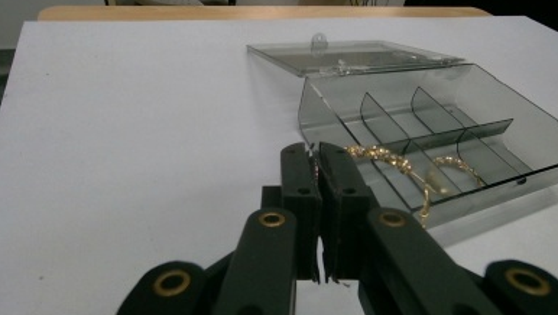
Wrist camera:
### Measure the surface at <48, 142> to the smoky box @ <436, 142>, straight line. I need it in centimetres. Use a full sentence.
The estimated distance from the smoky box @ <436, 142> to the surface at <48, 142> is 27.7 cm.

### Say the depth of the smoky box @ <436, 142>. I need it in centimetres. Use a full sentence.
The image puts the smoky box @ <436, 142> at a depth of 24.3 cm.

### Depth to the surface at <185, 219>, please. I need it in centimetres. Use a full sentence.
The distance from the camera to the surface at <185, 219> comes out to 18.2 cm.

